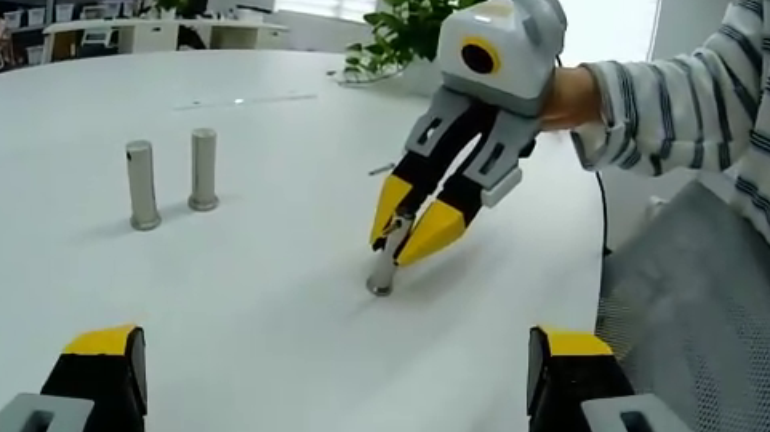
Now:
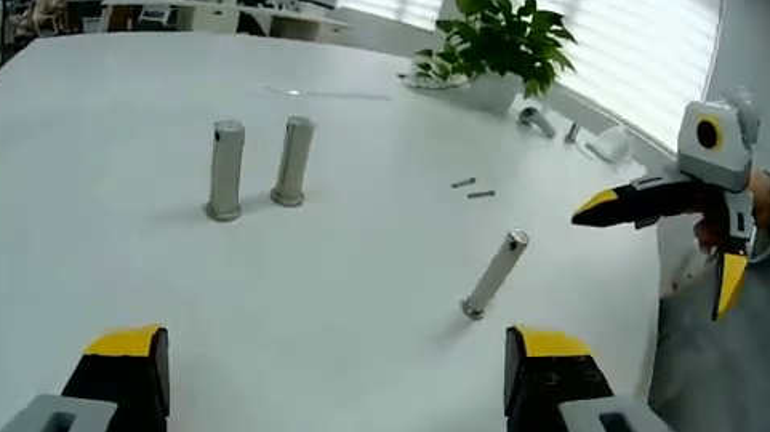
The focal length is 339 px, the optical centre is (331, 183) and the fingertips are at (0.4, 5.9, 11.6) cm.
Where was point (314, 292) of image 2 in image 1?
[227, 284]
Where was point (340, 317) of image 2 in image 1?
[250, 305]
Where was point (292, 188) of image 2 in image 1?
[205, 194]
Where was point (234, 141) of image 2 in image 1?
[143, 158]
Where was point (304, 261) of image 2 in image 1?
[218, 258]
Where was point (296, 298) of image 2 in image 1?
[210, 291]
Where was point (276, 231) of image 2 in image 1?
[192, 234]
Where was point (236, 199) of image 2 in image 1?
[154, 209]
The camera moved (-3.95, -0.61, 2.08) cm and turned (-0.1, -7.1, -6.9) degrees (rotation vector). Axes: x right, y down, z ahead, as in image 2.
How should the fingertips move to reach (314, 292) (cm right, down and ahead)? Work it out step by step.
In image 1: (227, 284)
Lens distortion: too large to triangulate
Estimated depth ≈ 18.6 cm
Right of the camera ≈ -0.9 cm
Down from the camera ≈ 6.2 cm
From the fingertips = (right, down, depth) − fingertips = (-0.9, 6.2, 18.6) − (0.4, 5.9, 11.6) = (-1.3, 0.3, 7.0) cm
Between the fingers? no
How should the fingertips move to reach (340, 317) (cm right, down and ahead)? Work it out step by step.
In image 1: (250, 305)
Lens distortion: too large to triangulate
Estimated depth ≈ 17.3 cm
Right of the camera ≈ 0.5 cm
Down from the camera ≈ 7.2 cm
From the fingertips = (right, down, depth) − fingertips = (0.5, 7.2, 17.3) − (0.4, 5.9, 11.6) = (0.1, 1.3, 5.7) cm
Between the fingers? no
